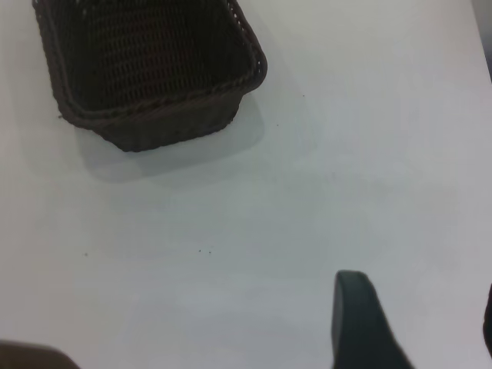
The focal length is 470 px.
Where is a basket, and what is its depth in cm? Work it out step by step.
Pixel: (169, 124)
Edge pixels: (49, 76), (265, 76)
Size in the image = 265 − 49 = 216 px
Physical size ≈ 19.6 cm
Distance = focal length × physical size ÷ size in the image = 470 × 19.6 ÷ 216 = 42.6 cm
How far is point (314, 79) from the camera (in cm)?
58.8
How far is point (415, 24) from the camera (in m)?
0.652
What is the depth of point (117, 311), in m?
0.428
